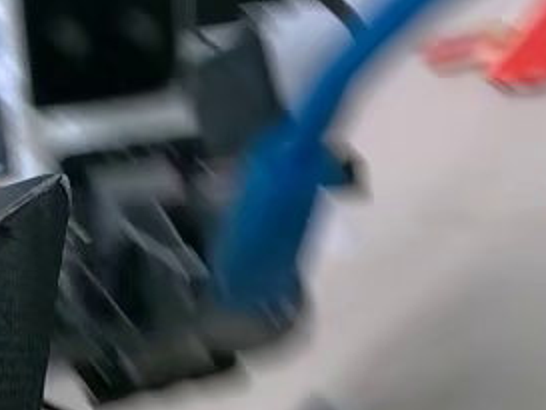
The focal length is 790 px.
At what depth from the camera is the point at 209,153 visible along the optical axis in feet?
0.678

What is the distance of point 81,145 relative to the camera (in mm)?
200

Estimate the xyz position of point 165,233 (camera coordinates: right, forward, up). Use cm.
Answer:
(-2.5, 18.4, -0.6)

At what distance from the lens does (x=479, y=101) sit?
0.549 metres

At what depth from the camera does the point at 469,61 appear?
2.012 ft

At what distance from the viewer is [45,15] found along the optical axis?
0.184 metres

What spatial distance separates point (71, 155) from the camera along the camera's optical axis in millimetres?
198

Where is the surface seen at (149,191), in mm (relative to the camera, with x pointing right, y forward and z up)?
(-29, 190, 4)

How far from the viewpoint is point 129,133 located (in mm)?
204

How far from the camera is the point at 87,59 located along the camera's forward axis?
0.632 feet

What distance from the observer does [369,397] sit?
0.348 metres
